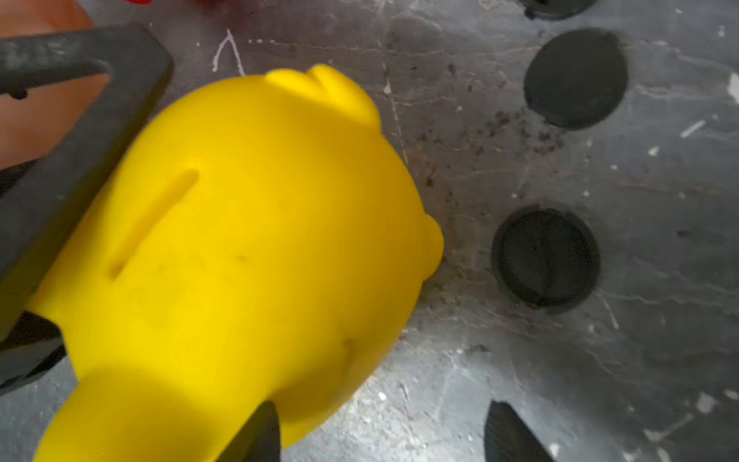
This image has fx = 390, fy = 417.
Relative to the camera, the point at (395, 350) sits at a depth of 0.167 m.
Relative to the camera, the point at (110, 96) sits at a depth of 0.100 m.
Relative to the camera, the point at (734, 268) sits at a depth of 0.118 m.
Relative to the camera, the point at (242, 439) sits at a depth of 0.088 m.
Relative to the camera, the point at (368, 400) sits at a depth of 0.171 m.
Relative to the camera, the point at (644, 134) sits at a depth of 0.130 m.
